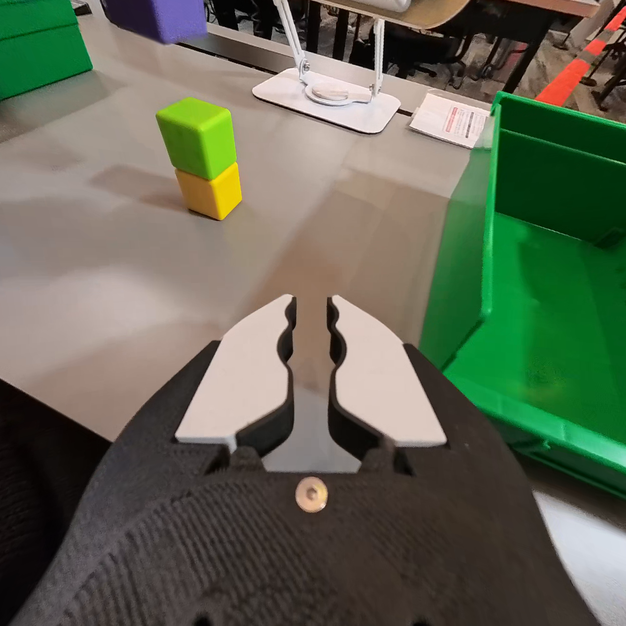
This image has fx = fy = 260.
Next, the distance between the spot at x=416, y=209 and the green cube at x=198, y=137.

9.3 inches.

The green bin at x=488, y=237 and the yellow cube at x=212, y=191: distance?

8.6 inches.

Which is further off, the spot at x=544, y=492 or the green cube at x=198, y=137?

The green cube at x=198, y=137.

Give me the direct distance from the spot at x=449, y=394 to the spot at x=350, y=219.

9.6 inches.

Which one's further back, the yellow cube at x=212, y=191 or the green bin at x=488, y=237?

The yellow cube.

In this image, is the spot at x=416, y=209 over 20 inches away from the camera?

No.

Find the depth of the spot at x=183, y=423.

2.6 inches.

